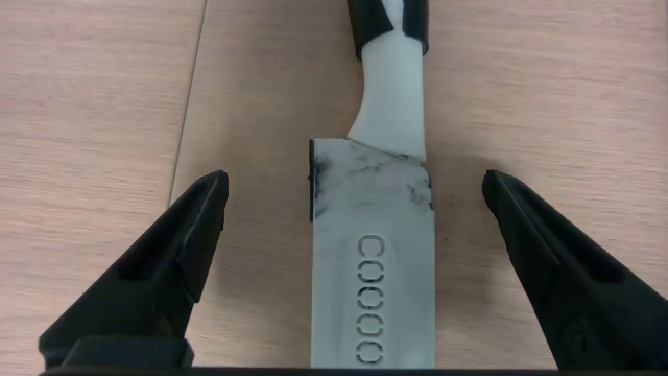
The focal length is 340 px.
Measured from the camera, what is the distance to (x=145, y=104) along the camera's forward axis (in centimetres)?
14.6

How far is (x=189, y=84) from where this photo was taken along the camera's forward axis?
0.147 m

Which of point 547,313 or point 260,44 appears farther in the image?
point 260,44

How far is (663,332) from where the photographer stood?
0.210 ft

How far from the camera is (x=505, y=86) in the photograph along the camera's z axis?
139mm

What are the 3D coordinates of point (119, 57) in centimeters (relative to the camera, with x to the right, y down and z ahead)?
(-9.4, -5.8, 15.1)

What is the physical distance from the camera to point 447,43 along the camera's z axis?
14.4 cm

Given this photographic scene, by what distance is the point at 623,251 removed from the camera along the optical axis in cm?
12.6

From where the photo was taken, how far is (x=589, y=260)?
8.2 cm

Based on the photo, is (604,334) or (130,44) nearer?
(604,334)

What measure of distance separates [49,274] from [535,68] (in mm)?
213

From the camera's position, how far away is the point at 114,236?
13.7 cm

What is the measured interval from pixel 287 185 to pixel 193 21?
87mm

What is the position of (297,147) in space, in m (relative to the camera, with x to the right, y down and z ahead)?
(-0.013, -0.016, 0.139)

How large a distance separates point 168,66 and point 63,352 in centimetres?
12.3

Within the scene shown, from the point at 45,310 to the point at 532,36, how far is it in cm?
22.6

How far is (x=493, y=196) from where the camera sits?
121 millimetres

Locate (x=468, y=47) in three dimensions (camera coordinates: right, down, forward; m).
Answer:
(0.058, -0.059, 0.143)

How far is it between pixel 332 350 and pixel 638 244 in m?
0.120
